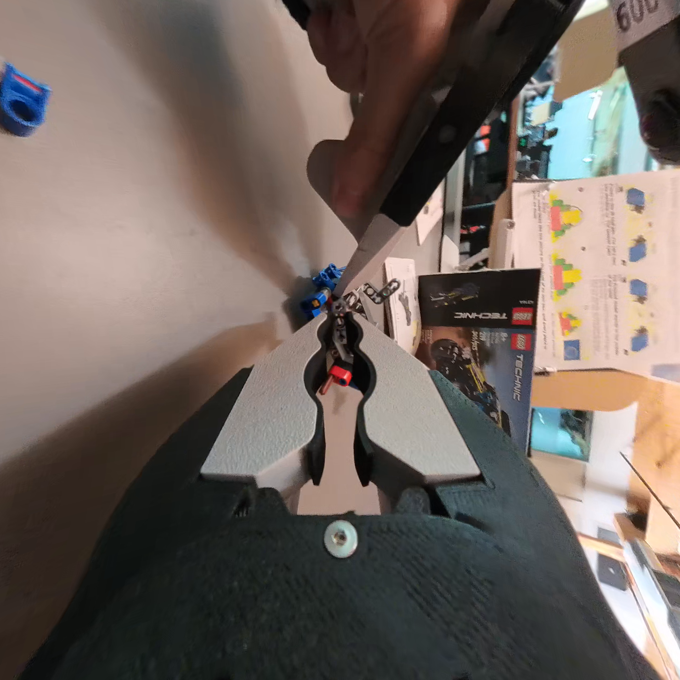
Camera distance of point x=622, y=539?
193.5 in.
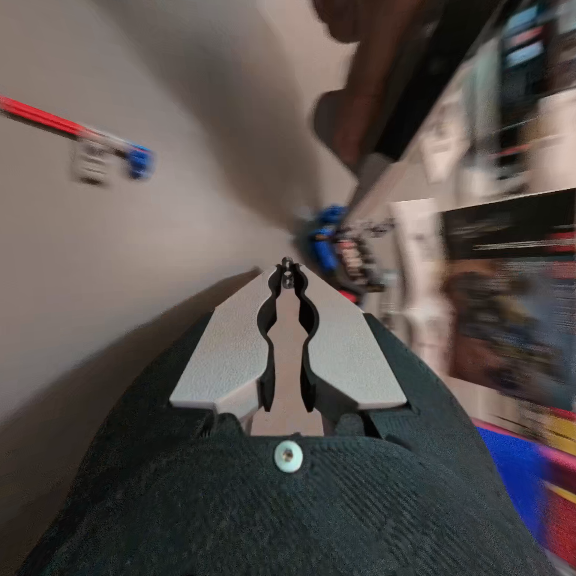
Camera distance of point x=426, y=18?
3.5 in.
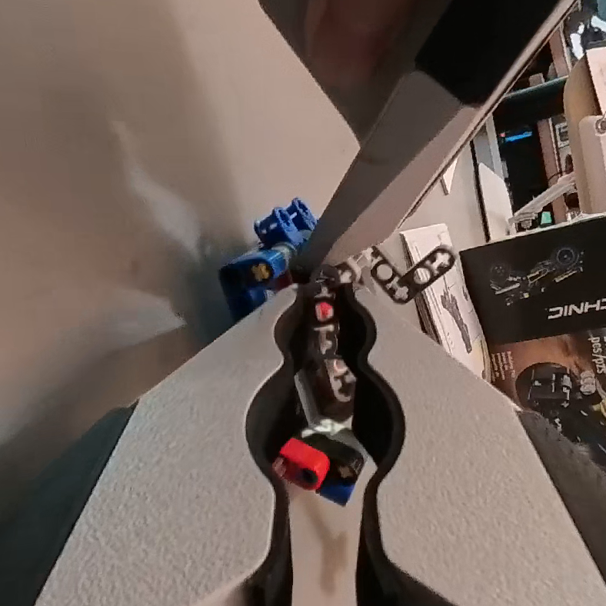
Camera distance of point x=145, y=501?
3.1 in.
